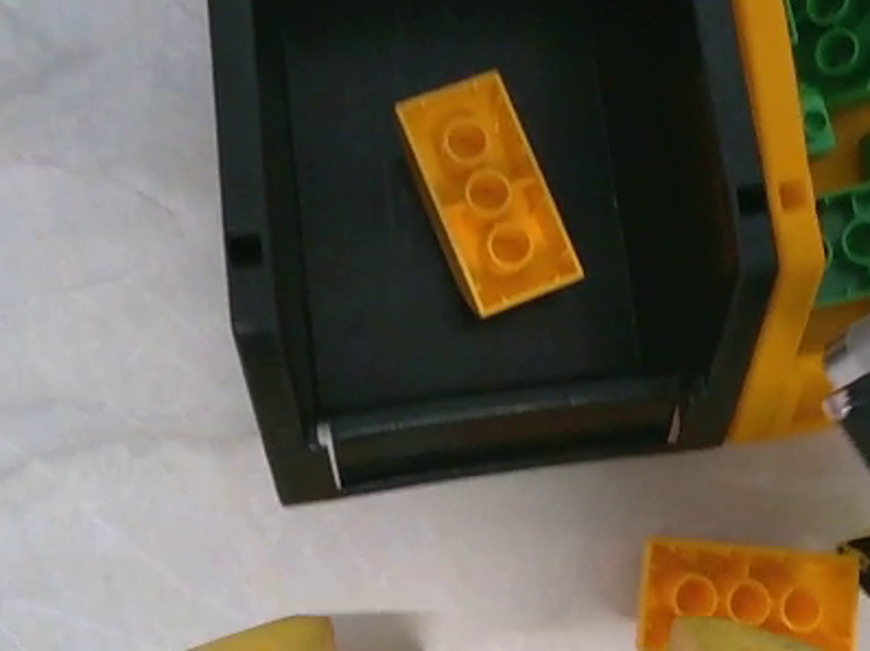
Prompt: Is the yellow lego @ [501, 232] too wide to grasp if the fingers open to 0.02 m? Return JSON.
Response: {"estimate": true}

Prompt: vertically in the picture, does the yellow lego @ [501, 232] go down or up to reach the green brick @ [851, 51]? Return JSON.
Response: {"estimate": "up"}

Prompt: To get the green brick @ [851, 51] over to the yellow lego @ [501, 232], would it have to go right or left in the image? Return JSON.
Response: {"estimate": "left"}

